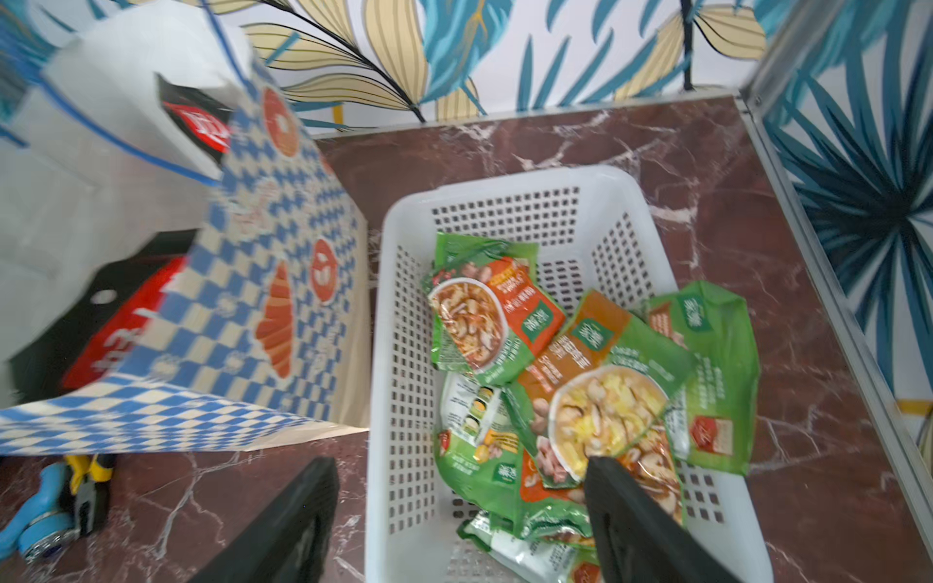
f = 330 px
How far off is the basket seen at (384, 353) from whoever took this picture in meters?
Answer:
Close to 0.298 metres.
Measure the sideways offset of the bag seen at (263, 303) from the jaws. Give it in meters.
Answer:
Approximately 0.125 metres left.
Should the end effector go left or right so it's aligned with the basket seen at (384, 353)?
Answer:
The answer is left.
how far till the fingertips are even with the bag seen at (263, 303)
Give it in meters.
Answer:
It's 0.118 metres.
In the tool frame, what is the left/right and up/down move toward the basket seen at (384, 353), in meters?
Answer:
Shift 0.070 metres left and 0.096 metres down.
